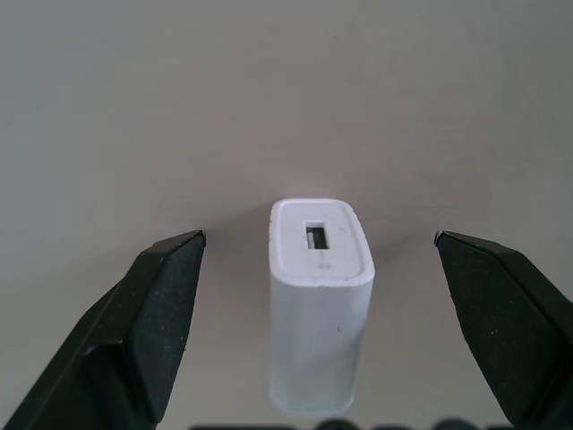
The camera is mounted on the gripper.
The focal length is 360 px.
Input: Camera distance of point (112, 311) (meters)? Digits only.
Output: 0.064
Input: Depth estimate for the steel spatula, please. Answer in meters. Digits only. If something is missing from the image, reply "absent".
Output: absent
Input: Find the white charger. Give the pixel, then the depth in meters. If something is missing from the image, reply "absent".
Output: (320, 302), 0.078 m
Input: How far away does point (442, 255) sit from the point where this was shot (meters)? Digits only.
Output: 0.097
